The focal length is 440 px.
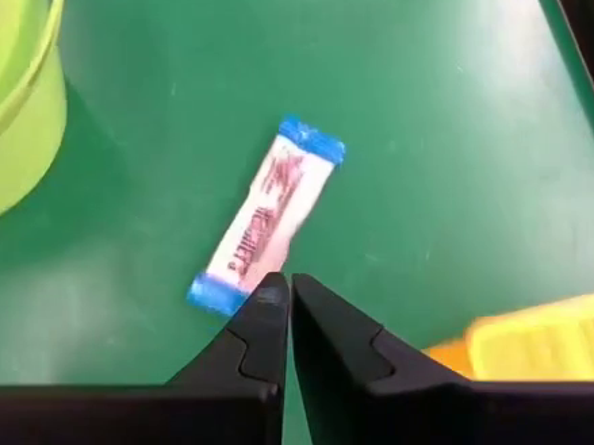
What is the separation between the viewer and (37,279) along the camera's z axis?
0.557 feet

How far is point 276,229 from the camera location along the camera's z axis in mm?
195

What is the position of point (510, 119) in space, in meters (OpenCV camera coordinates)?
(0.115, -0.056, 0.250)

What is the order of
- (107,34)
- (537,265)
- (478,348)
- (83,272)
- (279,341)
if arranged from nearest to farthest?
(279,341) < (478,348) < (83,272) < (107,34) < (537,265)

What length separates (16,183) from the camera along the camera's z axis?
161mm

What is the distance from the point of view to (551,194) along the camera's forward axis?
0.801ft

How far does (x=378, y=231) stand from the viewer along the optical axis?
0.214 m

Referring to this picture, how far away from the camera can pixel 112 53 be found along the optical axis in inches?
7.91

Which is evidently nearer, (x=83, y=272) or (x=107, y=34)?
(x=83, y=272)

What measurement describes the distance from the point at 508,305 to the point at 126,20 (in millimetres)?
231

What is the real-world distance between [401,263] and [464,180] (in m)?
0.058

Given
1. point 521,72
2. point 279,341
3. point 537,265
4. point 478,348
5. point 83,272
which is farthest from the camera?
point 521,72

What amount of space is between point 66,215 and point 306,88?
0.422 ft

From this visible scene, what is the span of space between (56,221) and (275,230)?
0.094 m

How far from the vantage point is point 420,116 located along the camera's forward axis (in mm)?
235

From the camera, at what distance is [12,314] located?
164mm

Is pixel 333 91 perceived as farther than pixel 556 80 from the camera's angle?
No

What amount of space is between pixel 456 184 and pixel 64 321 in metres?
0.194

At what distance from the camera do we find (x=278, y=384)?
0.059 m

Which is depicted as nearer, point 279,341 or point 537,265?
point 279,341

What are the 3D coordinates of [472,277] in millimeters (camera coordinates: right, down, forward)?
(84, 27, 220)

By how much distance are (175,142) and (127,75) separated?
4.0 cm

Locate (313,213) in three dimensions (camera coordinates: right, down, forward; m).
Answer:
(0.007, -0.004, 0.208)
